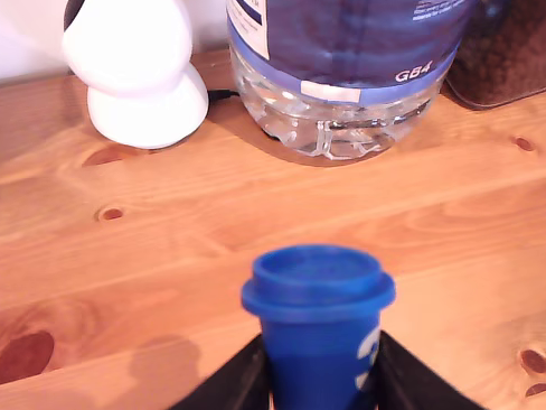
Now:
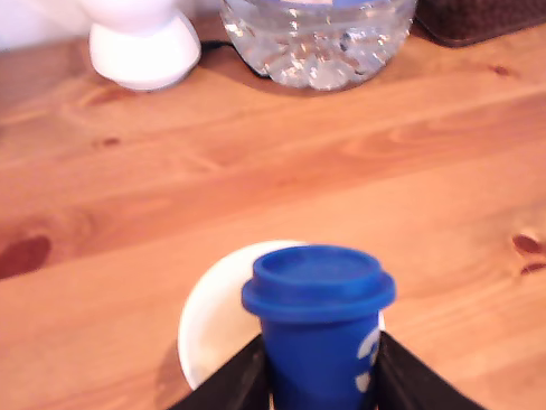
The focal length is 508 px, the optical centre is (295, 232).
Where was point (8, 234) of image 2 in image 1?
[9, 327]
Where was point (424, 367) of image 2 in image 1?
on the gripper
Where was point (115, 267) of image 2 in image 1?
[123, 372]
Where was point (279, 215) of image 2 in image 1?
hidden
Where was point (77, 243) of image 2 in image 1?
[83, 341]
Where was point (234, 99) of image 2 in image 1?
[243, 164]
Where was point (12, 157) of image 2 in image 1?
[8, 229]
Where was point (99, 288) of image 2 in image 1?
[107, 397]
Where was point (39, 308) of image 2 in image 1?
out of view
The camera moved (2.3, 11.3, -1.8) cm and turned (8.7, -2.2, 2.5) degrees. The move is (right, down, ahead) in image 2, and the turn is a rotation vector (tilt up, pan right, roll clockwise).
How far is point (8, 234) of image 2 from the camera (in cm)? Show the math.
Match in image 1: (9, 327)
Lens distortion: small
Without the rotation = (9, 327) rotated by (-8.7, 2.2, -2.5) degrees = (29, 419)
Disparity in y = 419 - 234 = 185 px
Pixels from centre = 419 - 232 = 187 px
Depth = (focal length * move down - pixels from centre * move ahead) / disparity = (508 * 11.3 - 187 * (-1.8)) / 185 = (5740.4 - (-336.6)) / 185 = 6077 / 185 = 32.8 cm
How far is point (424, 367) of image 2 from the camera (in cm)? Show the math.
Match in image 1: it moves with the camera, so can't triangulate
Depth ~ 10.6 cm
